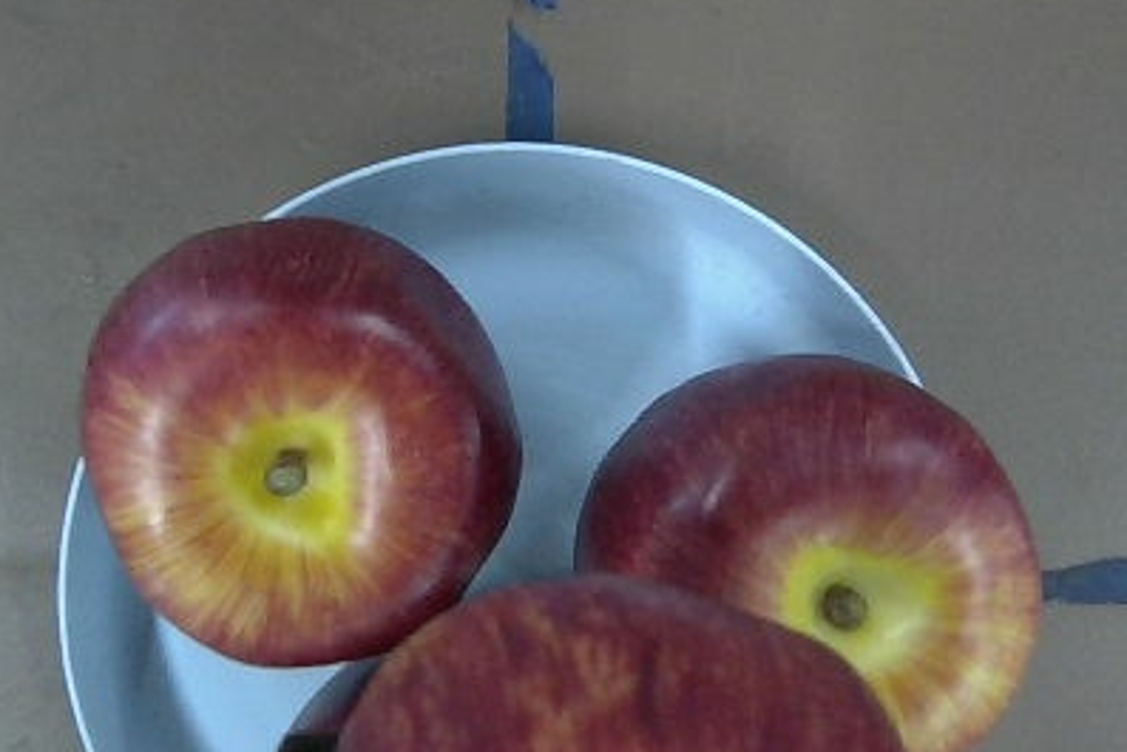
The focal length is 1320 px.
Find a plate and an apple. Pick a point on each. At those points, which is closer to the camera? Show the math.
Plate: pixel (620, 276), depth ≈ 27.3 cm
Apple: pixel (305, 441), depth ≈ 21.1 cm
Comparison: 21.1 < 27.3
Answer: apple
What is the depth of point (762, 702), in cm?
11.7
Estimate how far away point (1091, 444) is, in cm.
28.0
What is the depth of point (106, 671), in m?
0.27
